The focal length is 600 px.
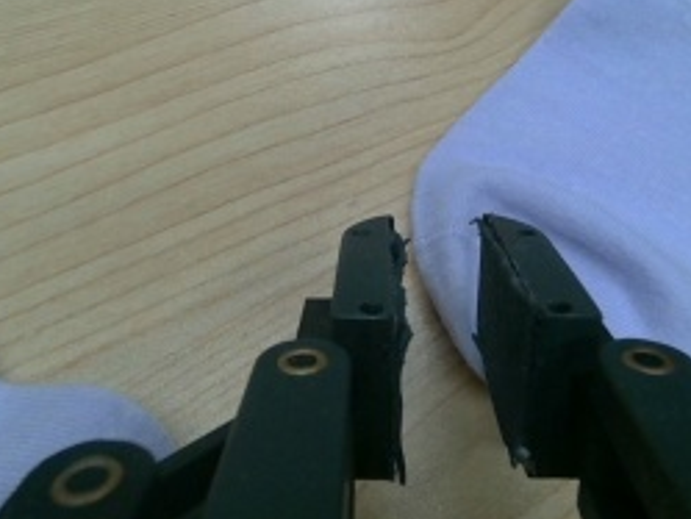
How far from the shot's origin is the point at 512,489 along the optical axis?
0.356 feet

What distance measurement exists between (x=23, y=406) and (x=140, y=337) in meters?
0.023

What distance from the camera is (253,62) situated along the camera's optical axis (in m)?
0.157

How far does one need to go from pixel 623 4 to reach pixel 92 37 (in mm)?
148

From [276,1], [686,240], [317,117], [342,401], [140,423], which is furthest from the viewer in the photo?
[276,1]

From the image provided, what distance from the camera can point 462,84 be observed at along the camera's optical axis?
0.513 feet

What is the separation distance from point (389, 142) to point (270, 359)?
8.7 centimetres

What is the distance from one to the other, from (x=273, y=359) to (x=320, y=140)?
85 millimetres

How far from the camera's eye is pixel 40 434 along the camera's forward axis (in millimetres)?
99

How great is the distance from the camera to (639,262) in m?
0.110

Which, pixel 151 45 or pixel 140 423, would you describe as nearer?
pixel 140 423

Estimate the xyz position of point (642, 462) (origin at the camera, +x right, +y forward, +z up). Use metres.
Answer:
(0.028, 0.056, -0.019)

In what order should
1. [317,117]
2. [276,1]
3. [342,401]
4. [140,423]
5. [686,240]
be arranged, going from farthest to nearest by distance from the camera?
[276,1]
[317,117]
[686,240]
[140,423]
[342,401]

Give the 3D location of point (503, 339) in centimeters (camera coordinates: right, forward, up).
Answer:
(2.2, 8.2, -1.1)

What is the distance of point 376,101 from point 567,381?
0.099 metres

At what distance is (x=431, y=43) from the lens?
0.536ft

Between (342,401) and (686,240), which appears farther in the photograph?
(686,240)

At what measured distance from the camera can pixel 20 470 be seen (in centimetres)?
9.4

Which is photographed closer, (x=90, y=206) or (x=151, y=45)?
(x=90, y=206)

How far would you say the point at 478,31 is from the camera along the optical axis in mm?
166

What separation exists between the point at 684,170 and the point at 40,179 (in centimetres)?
14.7

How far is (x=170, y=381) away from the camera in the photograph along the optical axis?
116 mm

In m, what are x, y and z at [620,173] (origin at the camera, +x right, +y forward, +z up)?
(0.061, 0.130, 0.019)
